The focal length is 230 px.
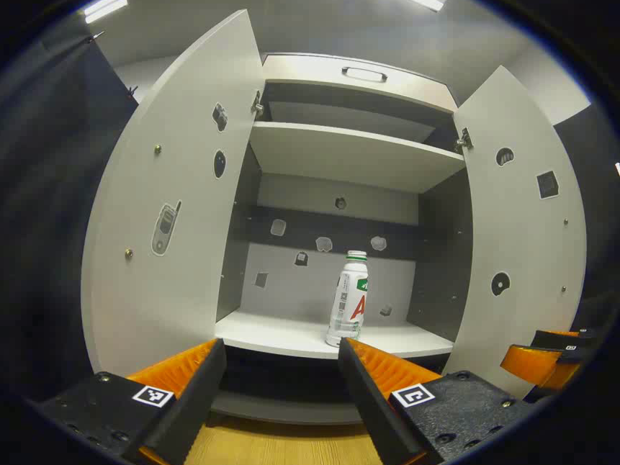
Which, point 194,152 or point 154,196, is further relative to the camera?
point 194,152

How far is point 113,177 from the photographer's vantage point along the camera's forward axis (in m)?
0.105

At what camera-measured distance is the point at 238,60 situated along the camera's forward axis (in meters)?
0.256

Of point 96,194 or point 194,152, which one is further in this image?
point 194,152

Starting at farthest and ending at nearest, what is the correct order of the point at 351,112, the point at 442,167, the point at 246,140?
the point at 351,112 → the point at 442,167 → the point at 246,140

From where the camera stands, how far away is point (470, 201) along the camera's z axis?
39.6 centimetres

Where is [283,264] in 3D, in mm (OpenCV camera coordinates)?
(-69, 96, 597)

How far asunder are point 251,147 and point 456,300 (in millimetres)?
596

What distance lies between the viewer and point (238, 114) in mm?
319

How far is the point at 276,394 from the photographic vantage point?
398 mm

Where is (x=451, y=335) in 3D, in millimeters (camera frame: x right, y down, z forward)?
(300, 239, 365)

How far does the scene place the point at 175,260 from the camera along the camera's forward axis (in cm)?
20.3

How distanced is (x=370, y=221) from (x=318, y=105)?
15.42 inches

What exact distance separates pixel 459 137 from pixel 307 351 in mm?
598

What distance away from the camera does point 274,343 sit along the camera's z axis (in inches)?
13.32

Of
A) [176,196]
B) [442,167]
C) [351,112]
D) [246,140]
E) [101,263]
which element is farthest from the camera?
[351,112]

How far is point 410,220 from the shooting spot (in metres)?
0.641

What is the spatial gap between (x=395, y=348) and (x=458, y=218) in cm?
33.6

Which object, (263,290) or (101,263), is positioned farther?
(263,290)

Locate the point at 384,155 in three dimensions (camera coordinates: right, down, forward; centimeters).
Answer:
(17.0, -19.2, 47.1)

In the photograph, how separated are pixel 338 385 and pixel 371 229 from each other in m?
0.488

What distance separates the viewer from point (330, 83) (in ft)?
1.470

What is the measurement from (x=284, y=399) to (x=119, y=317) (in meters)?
0.448
